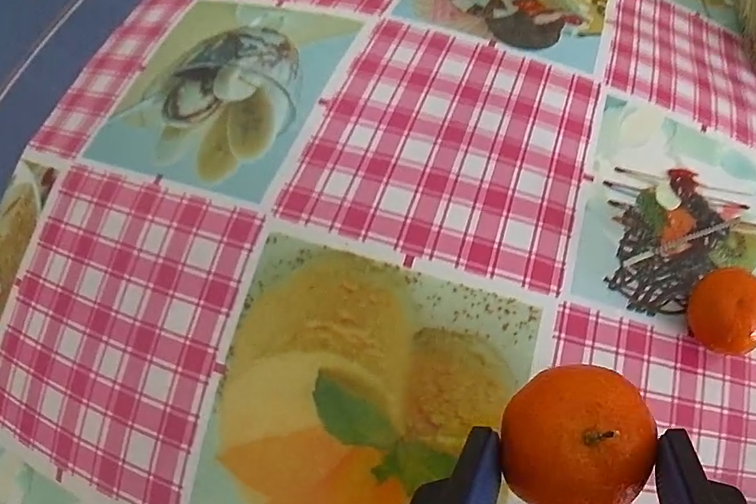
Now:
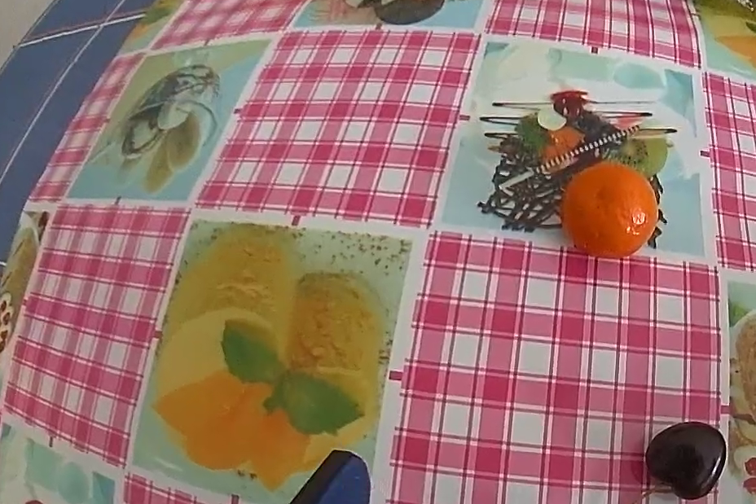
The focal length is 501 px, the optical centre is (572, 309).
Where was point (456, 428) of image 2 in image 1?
out of view
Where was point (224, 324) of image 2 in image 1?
[317, 371]
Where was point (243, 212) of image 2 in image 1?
[339, 237]
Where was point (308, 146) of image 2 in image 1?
[417, 170]
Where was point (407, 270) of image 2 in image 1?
[537, 341]
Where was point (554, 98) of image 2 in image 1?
[670, 175]
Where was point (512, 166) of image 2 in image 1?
[634, 242]
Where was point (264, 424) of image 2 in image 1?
[373, 494]
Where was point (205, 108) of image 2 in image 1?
[280, 88]
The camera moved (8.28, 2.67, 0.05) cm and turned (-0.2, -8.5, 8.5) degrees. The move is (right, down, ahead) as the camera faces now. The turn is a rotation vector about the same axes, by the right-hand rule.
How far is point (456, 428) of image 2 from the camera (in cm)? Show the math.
In image 1: out of view, so can't triangulate
Estimated depth ≈ 17.4 cm
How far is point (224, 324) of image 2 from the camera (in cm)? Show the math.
In image 1: (317, 371)
Lens distortion: too large to triangulate
Estimated depth ≈ 17.1 cm
